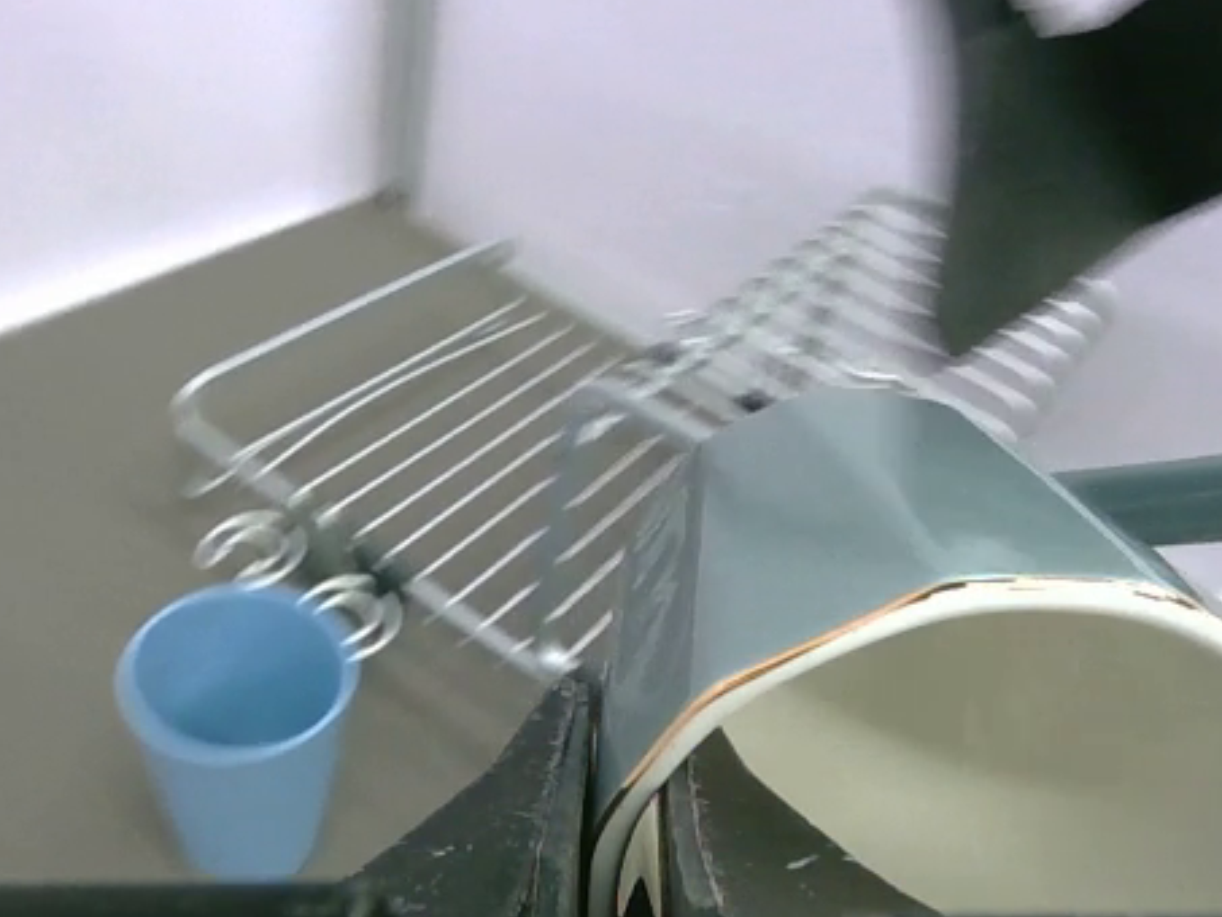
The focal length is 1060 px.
What width must the gripper clear to close on the slate-blue cup @ (236, 681)? Reply in plain English. The real-world width of the slate-blue cup @ (236, 681) is close to 0.086 meters.
The length of the slate-blue cup @ (236, 681) is what? Reply in plain English. Measured along its longest side, the slate-blue cup @ (236, 681) is about 0.121 meters.
dist the slate-blue cup @ (236, 681) to the mug @ (937, 732)? Reply in plain English. In the real scene, the slate-blue cup @ (236, 681) and the mug @ (937, 732) are separated by 0.379 meters, point to point.
